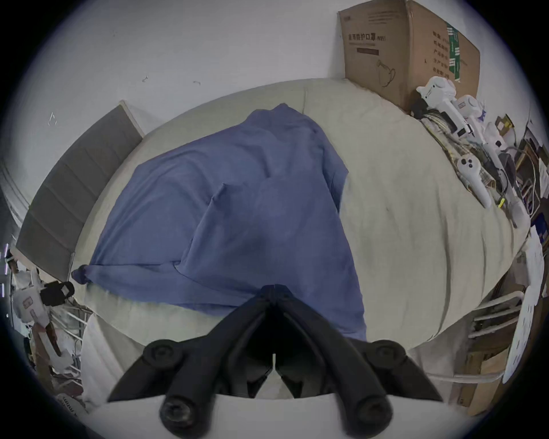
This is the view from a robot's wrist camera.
| distant one of the surface at (254, 247), the surface at (238, 175) | surface at (238, 175) |
| which nearer the surface at (180, 193) or the surface at (151, 237) | surface at (151, 237) |
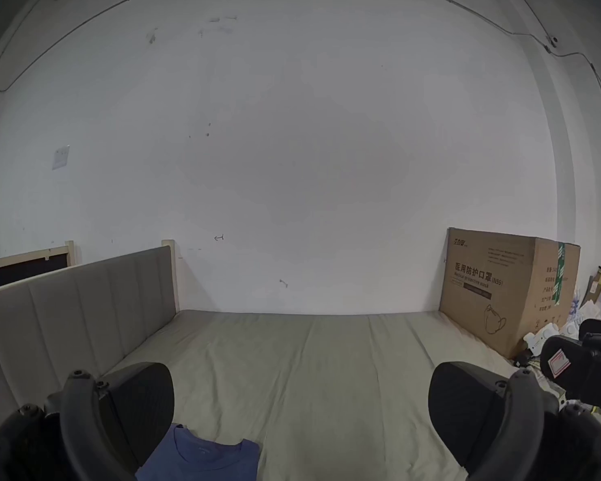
| distant one of the surface at (214, 190), the surface at (500, 294) | surface at (214, 190) |
